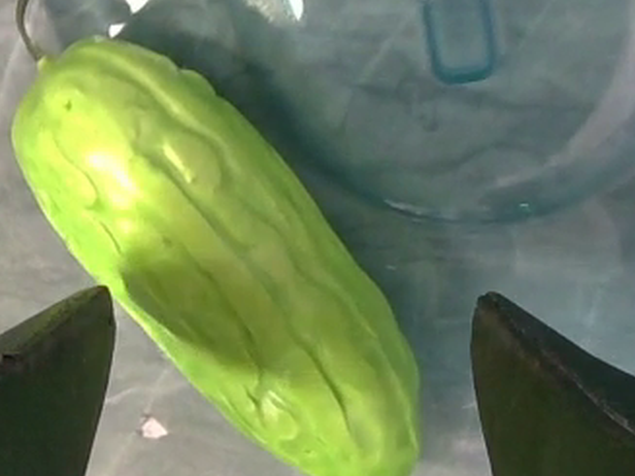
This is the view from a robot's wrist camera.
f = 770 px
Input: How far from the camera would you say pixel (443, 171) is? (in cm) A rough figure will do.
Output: Looks like 18cm.
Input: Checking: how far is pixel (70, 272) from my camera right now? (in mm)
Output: The depth is 216mm.
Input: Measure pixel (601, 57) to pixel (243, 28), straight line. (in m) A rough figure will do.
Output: Roughly 0.08m in a straight line.
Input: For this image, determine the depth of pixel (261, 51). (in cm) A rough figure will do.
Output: Maybe 17cm.
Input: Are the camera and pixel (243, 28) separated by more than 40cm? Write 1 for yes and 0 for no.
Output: 0
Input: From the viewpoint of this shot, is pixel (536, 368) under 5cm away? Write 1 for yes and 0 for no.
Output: 0
